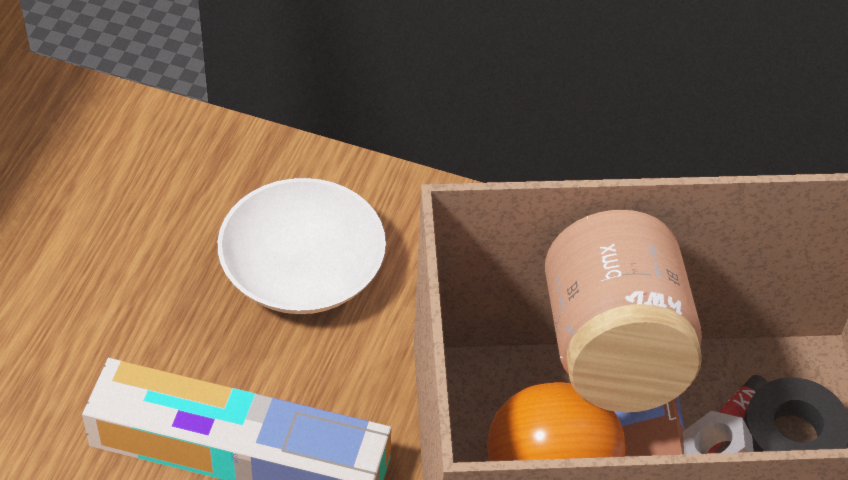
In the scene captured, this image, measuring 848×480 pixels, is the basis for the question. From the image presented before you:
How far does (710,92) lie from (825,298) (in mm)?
475

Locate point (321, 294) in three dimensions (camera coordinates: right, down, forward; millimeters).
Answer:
(-71, 38, 1201)

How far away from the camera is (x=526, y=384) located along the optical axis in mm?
1162

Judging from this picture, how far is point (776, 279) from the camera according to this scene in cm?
113.9

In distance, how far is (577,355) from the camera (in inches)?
39.41

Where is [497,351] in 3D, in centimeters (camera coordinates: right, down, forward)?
(5.0, 7.6, 117.8)

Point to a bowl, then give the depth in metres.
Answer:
(301, 245), 1.227 metres

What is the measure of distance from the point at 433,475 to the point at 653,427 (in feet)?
0.523

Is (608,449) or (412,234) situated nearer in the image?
(608,449)

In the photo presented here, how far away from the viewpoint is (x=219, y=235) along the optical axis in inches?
47.02

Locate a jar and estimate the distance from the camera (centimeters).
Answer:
(623, 311), 99.2 centimeters

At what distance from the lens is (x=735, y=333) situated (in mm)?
1186

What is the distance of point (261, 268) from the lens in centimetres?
121.3

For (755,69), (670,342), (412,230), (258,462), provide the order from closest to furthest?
(670,342) → (258,462) → (412,230) → (755,69)

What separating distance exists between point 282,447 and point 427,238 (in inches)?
6.68

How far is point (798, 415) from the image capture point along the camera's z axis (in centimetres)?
113.7

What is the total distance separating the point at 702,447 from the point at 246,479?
0.289m

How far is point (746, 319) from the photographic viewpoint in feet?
3.850

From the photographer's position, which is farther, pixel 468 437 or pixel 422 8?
pixel 422 8
